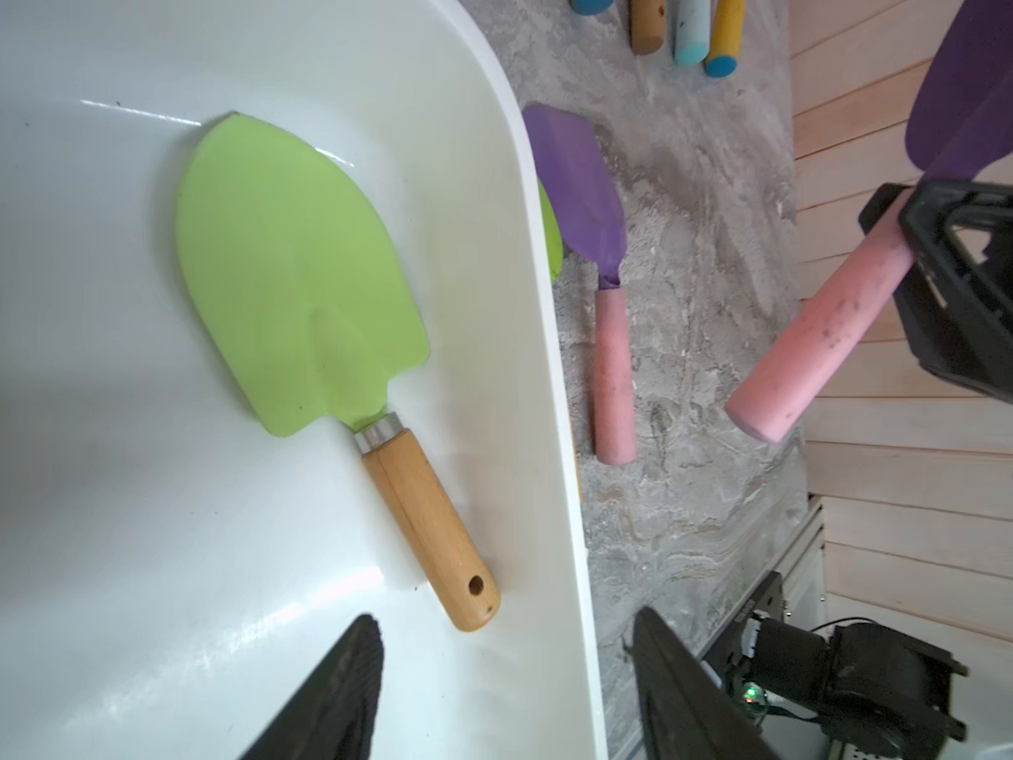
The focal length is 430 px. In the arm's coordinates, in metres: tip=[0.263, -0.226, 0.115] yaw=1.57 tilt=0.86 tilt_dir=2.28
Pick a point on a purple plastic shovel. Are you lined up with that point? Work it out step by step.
Purple plastic shovel: pixel (570, 164)
Where the gripper would land if lowered straight down: (347, 537)
Error right in the image ≈ 0.112 m
Error up in the image ≈ 0.172 m
Image right, in the arm's axes = (cos(yaw), sin(yaw)) = (cos(1.57), sin(1.57)) = (0.001, 1.000)
Image up, in the arm's axes = (-sin(yaw), cos(yaw)) = (-1.000, 0.001)
Move = error right * image right + error up * image up = 0.112 * (0.001, 1.000) + 0.172 * (-1.000, 0.001) = (-0.172, 0.112) m
Target = tip + move = (0.263, -0.226) + (-0.172, 0.112) = (0.091, -0.114) m
Distance to move = sqrt((-0.172)^2 + 0.112^2) = 0.205 m
Lined up (within 0.02 m)? 0.205 >= 0.02, so no
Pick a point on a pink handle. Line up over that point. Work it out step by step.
Pink handle: pixel (768, 402)
Where the gripper would land if lowered straight down: (347, 537)
Error right in the image ≈ 0.117 m
Error up in the image ≈ 0.048 m
Image right, in the arm's axes = (cos(yaw), sin(yaw)) = (cos(1.57), sin(1.57)) = (0.001, 1.000)
Image up, in the arm's axes = (-sin(yaw), cos(yaw)) = (-1.000, 0.001)
Move = error right * image right + error up * image up = 0.117 * (0.001, 1.000) + 0.048 * (-1.000, 0.001) = (-0.048, 0.117) m
Target = tip + move = (0.263, -0.226) + (-0.048, 0.117) = (0.215, -0.109) m
Distance to move = sqrt((-0.048)^2 + 0.117^2) = 0.126 m
Lined up before the move (within 0.02 m)? 0.126 >= 0.02, so no
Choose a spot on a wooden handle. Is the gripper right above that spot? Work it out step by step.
Wooden handle: pixel (406, 481)
Where the gripper would land if lowered straight down: (347, 537)
Error right in the image ≈ 0.013 m
Error up in the image ≈ 0.021 m
Image right, in the arm's axes = (cos(yaw), sin(yaw)) = (cos(1.57), sin(1.57)) = (0.001, 1.000)
Image up, in the arm's axes = (-sin(yaw), cos(yaw)) = (-1.000, 0.001)
Move = error right * image right + error up * image up = 0.013 * (0.001, 1.000) + 0.021 * (-1.000, 0.001) = (-0.021, 0.013) m
Target = tip + move = (0.263, -0.226) + (-0.021, 0.013) = (0.242, -0.213) m
Distance to move = sqrt((-0.021)^2 + 0.013^2) = 0.025 m
Lined up (within 0.02 m)? 0.025 >= 0.02, so no
